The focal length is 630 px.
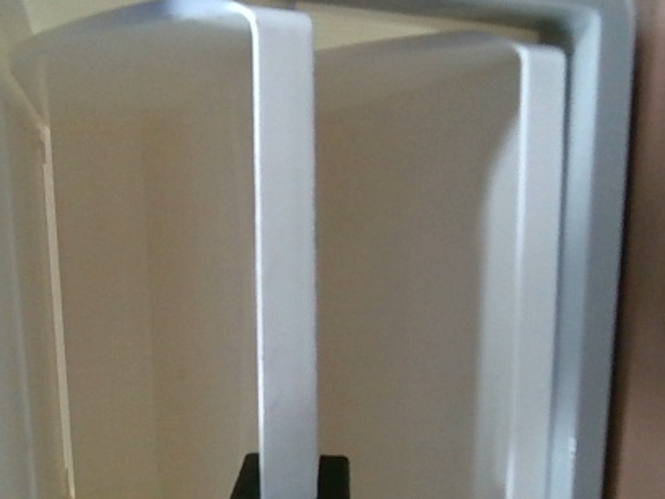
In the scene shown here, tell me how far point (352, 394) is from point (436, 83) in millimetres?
134

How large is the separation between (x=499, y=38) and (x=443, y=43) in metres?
0.01

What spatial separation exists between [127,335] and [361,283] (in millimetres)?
232

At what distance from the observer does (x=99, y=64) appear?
0.581 ft

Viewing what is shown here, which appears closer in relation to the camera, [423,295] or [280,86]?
[280,86]

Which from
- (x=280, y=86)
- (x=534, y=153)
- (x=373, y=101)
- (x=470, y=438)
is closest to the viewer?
(x=280, y=86)

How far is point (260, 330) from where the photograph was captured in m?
0.13

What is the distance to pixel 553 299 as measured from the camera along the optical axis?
15.7 centimetres

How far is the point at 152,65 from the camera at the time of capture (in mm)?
176

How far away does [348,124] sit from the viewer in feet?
0.86

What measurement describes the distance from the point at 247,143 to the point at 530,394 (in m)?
0.10

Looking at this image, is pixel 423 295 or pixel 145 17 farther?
pixel 423 295

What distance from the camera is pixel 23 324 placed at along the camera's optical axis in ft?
0.56

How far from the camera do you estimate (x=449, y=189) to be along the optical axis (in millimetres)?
197

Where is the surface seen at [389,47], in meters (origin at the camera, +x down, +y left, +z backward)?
(-0.055, -0.016, -0.176)

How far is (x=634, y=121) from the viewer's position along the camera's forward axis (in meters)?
0.16

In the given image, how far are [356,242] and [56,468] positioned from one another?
166 millimetres

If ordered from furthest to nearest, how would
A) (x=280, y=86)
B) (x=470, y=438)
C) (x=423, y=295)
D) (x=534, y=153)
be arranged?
(x=423, y=295) → (x=470, y=438) → (x=534, y=153) → (x=280, y=86)

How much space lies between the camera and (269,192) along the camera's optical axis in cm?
12.7

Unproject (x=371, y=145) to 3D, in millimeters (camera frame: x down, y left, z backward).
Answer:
(-40, -15, -248)

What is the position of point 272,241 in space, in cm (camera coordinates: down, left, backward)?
(-0.2, 1.2, -13.0)

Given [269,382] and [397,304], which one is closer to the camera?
[269,382]

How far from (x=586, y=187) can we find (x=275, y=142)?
7.7cm
